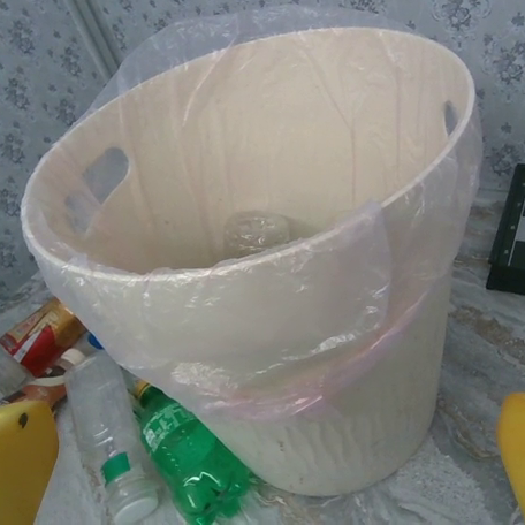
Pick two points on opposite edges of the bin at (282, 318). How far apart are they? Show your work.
Actual size ≈ 24.9 cm
Edge pixels: (161, 389), (437, 43)
Size in pixels = √((437 − 161)² + (389 − 43)²) = 443 px
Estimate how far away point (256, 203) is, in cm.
44.6
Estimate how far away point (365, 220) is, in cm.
16.5
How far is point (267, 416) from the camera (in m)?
0.236
